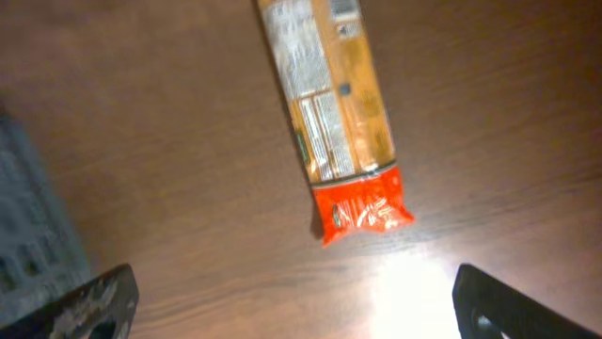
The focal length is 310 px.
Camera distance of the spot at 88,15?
10.6 inches

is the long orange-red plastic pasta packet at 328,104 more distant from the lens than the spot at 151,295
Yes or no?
no

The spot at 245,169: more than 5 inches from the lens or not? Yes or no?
yes

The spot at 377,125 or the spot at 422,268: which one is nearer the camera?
the spot at 377,125

